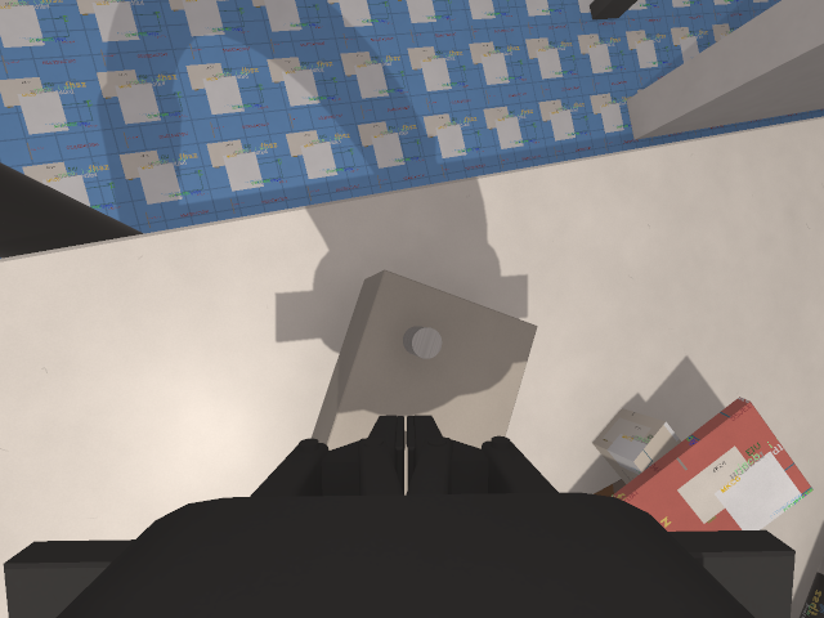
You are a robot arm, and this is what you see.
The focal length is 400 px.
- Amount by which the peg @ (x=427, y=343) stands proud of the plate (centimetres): 1.4 cm
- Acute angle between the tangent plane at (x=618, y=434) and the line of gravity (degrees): 0°
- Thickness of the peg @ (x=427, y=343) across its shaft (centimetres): 1.2 cm
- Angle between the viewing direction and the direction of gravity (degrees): 15°
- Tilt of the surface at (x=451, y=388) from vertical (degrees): 90°
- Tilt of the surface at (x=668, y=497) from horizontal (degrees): 16°
